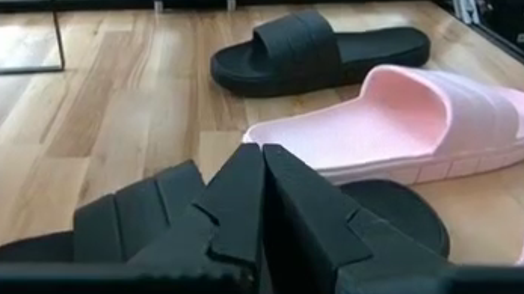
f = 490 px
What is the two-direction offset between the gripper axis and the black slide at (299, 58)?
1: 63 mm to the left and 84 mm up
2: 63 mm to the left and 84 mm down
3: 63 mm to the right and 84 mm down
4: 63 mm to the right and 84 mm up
3
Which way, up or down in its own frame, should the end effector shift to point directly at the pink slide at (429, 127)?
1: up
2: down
2
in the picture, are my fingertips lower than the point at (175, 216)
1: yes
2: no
2
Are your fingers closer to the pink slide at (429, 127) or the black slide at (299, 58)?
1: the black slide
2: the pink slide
2
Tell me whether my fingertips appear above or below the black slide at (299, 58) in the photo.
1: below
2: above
1
